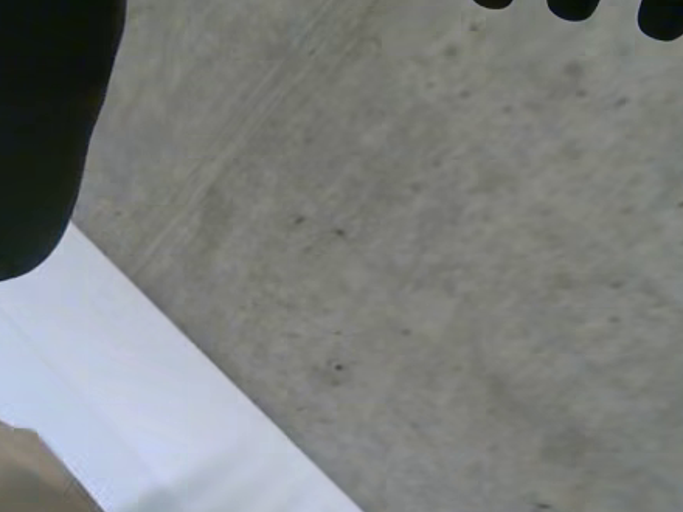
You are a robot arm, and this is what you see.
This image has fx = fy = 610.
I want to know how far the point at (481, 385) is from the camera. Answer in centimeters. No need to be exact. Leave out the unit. 51
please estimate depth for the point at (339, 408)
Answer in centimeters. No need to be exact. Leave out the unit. 55
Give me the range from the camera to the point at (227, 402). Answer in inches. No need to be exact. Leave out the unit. 21
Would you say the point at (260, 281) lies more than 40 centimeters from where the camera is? Yes
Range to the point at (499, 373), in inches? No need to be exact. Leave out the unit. 20
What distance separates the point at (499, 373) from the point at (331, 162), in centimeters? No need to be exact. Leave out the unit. 23
